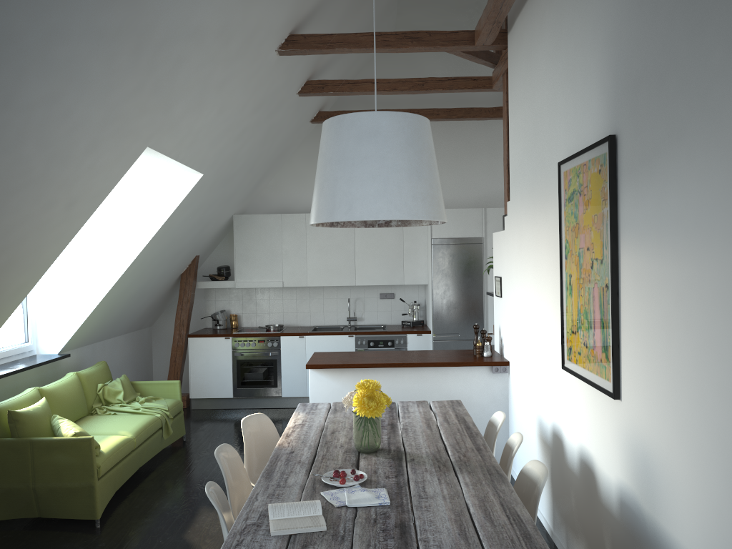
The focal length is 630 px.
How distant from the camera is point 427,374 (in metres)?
5.28

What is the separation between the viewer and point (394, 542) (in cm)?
221

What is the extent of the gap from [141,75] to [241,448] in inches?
145

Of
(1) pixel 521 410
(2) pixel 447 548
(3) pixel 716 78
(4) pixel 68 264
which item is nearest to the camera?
(3) pixel 716 78

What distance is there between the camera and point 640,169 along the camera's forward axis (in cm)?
258

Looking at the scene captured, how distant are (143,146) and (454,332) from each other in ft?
14.4

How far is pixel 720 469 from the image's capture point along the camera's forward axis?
6.61 feet

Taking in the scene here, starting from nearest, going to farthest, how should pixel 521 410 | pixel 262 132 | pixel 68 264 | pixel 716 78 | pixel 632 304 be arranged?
pixel 716 78
pixel 632 304
pixel 521 410
pixel 68 264
pixel 262 132

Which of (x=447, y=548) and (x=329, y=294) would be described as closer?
(x=447, y=548)

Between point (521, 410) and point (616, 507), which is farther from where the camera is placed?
point (521, 410)

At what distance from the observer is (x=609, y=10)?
2.88 m

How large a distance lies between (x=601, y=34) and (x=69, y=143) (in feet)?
9.30

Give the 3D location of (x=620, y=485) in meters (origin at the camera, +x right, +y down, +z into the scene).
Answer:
(1.15, 0.95, 2.86)

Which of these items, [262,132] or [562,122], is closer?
[562,122]

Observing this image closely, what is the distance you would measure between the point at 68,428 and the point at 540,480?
3.26 metres

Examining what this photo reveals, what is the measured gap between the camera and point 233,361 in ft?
24.9

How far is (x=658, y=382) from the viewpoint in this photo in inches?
96.3

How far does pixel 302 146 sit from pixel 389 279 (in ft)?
6.94

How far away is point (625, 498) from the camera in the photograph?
280 centimetres

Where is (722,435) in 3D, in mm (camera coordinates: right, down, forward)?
(1123, 508, 1998)

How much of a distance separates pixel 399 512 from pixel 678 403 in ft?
3.66

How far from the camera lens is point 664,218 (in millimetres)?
2371

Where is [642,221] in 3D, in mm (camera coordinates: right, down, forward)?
(1120, -213, 2569)
